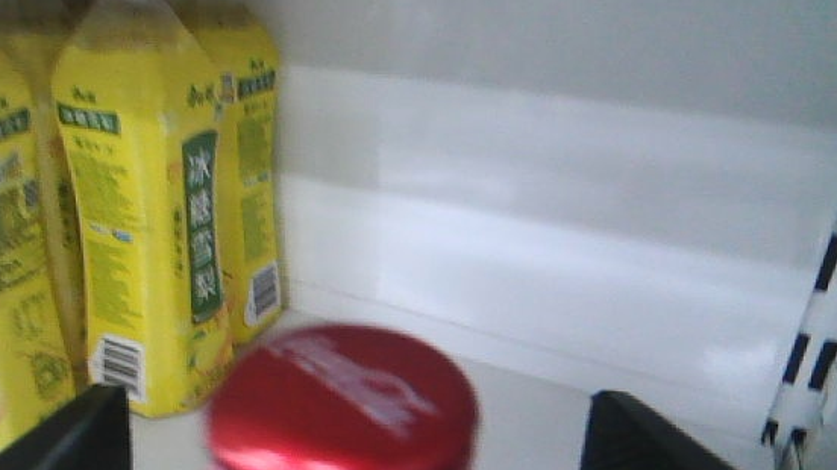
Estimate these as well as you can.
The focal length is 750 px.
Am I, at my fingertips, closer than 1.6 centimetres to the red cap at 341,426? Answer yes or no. No.
